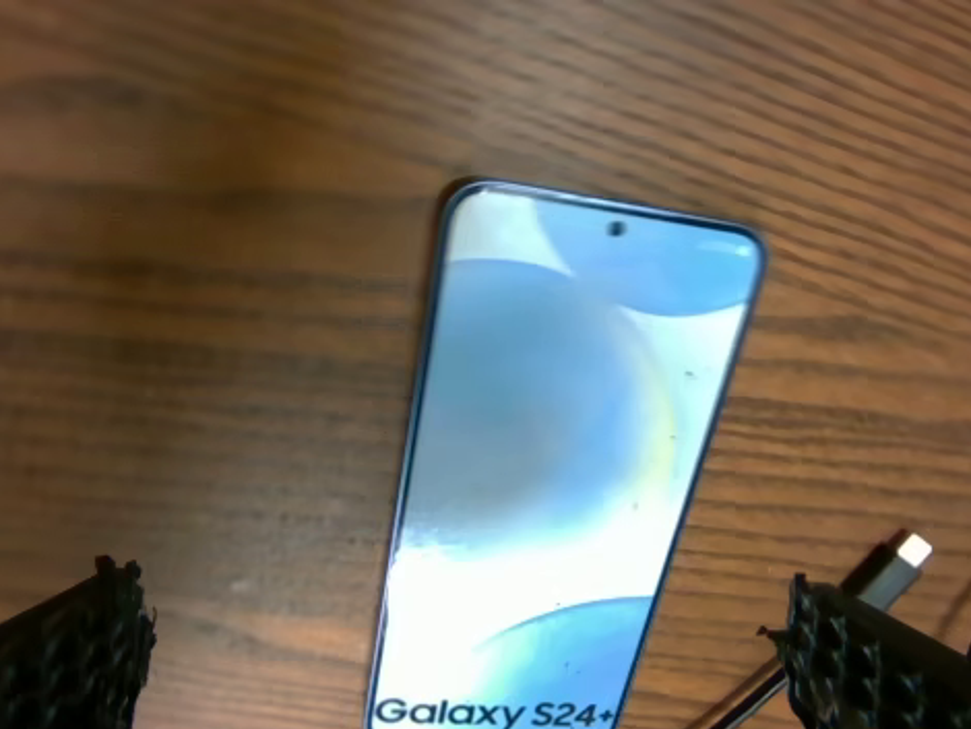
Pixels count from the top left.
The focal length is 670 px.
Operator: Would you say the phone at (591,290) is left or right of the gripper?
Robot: right
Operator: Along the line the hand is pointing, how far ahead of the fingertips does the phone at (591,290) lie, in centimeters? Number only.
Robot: 7.4
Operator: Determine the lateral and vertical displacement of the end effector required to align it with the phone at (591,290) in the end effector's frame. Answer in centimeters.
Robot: 2.8 to the right, 2.2 up
